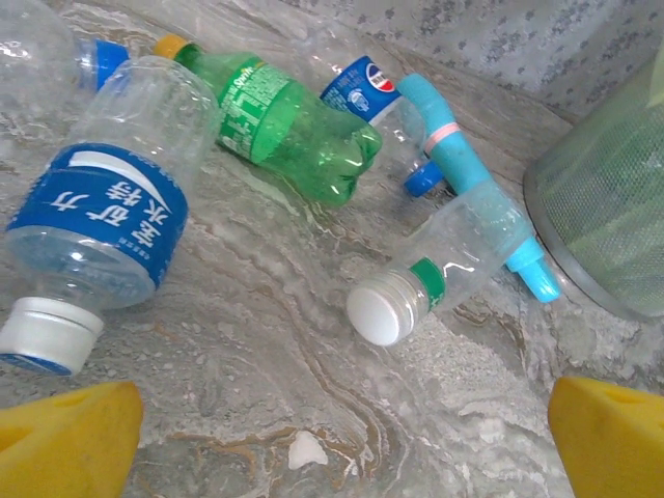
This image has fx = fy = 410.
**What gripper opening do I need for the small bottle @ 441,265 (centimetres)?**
5.4 cm.

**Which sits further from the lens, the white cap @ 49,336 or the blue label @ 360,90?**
The blue label.

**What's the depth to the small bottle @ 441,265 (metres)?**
0.249 m.

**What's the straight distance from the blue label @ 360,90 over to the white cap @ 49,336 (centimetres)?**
24.9 cm.

